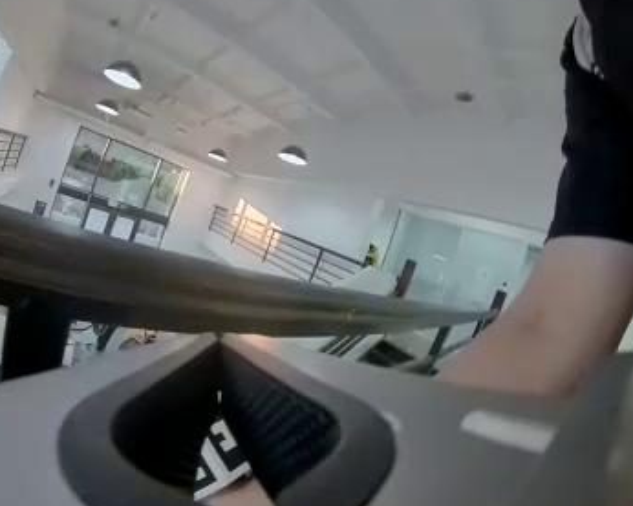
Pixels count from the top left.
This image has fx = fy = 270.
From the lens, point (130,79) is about 2.22 m away.
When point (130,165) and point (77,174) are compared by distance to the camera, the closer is point (77,174).
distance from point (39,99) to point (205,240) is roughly 5.86 m
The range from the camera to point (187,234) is 7.20 m.
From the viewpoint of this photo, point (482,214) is 3.78 m away.
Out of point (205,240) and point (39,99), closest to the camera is point (39,99).
